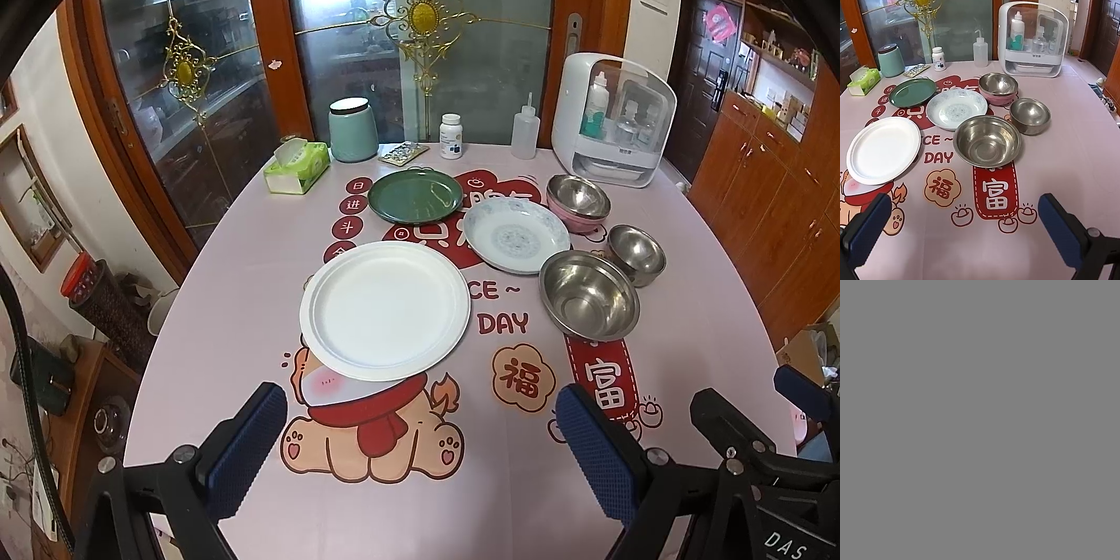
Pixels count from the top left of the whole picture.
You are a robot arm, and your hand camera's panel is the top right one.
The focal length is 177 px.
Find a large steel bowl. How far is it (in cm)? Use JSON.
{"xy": [987, 141], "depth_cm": 44.3}
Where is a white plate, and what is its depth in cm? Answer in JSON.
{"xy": [883, 150], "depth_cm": 45.0}
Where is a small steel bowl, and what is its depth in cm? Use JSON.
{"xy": [1029, 116], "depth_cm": 45.4}
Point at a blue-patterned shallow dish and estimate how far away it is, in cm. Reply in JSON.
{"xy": [956, 109], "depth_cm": 52.5}
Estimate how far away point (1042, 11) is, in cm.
47.9
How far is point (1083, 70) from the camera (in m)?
2.207
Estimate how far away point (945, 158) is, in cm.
42.6
